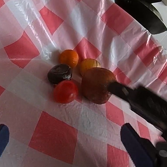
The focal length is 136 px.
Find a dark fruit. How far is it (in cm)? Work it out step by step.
Location: (59, 74)
Opposite edges: (47, 78), (72, 69)
Span in pixels = sqrt((72 - 47)**2 + (78 - 69)**2) = 27 px
Physical span ~ 4.3 cm
Distance = focal length * physical span / span in pixels = 136 * 4.3 / 27 = 21.7 cm
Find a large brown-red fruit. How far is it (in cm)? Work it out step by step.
Location: (96, 84)
Opposite edges: (90, 101), (103, 67)
Span in pixels = sqrt((103 - 90)**2 + (101 - 67)**2) = 36 px
Physical span ~ 6.2 cm
Distance = focal length * physical span / span in pixels = 136 * 6.2 / 36 = 23.4 cm
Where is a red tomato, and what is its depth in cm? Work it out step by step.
Location: (65, 91)
Opposite edges: (52, 92), (78, 91)
Span in pixels = sqrt((78 - 52)**2 + (92 - 91)**2) = 26 px
Physical span ~ 3.8 cm
Distance = focal length * physical span / span in pixels = 136 * 3.8 / 26 = 19.9 cm
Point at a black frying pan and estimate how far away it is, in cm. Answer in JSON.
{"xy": [142, 8], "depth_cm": 38.4}
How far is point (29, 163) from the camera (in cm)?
11.7
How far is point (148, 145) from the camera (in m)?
0.071
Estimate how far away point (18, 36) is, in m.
0.190
